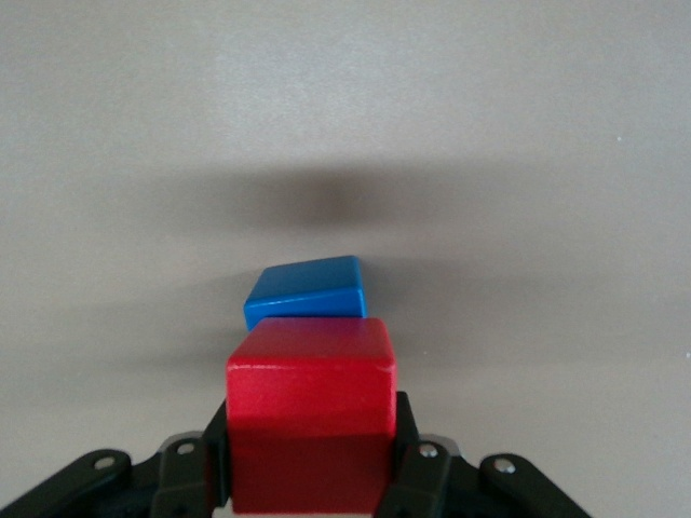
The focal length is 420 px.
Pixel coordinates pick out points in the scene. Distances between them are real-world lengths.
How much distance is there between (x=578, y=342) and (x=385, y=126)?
0.519 ft

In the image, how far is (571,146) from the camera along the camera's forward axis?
20.1cm

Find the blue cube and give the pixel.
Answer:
[305, 289]

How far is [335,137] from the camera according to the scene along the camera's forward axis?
19.7 centimetres

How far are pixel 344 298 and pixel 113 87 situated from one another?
0.468 feet

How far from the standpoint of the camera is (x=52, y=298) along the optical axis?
21.5 cm

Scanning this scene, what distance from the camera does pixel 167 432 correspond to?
239 mm

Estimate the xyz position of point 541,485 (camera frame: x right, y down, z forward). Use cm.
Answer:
(4.6, 5.4, 9.9)

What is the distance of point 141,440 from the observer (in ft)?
0.789

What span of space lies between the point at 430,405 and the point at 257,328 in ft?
0.431

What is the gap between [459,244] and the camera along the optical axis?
0.213m

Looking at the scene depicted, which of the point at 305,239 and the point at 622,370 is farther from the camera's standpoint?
the point at 622,370

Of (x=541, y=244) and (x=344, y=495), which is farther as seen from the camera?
(x=541, y=244)

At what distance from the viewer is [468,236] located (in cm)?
21.2

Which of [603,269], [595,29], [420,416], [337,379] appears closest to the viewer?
[337,379]

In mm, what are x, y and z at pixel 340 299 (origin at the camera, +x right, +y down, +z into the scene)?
(-3, 16, 170)

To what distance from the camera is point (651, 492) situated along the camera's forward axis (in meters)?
0.260

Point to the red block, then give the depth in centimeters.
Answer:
(311, 426), 12.3 centimeters

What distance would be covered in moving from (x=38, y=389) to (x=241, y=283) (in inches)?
5.19
